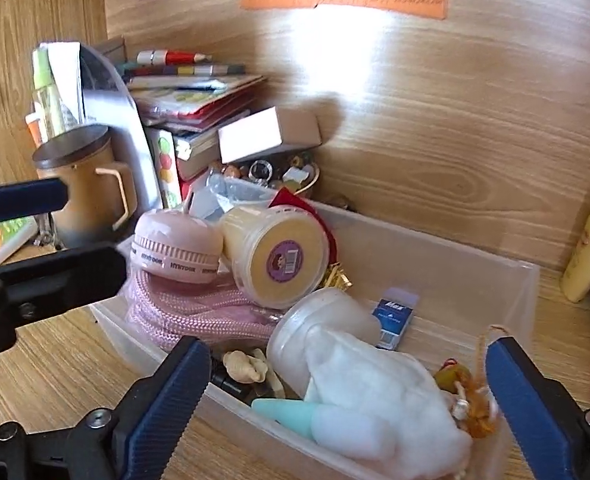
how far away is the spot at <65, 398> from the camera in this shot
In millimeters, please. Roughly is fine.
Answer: 217 mm
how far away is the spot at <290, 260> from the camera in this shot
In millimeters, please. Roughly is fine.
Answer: 240 mm
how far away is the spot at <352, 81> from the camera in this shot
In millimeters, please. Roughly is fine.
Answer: 321 mm
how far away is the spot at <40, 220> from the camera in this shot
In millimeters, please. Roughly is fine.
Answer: 388 mm
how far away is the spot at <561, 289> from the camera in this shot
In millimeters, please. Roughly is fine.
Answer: 273 mm
